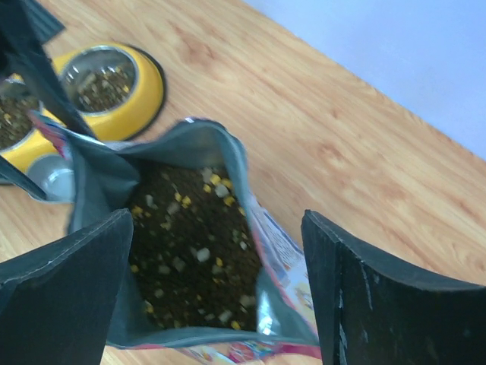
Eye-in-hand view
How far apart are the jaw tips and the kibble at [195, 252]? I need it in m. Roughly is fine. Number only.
0.23
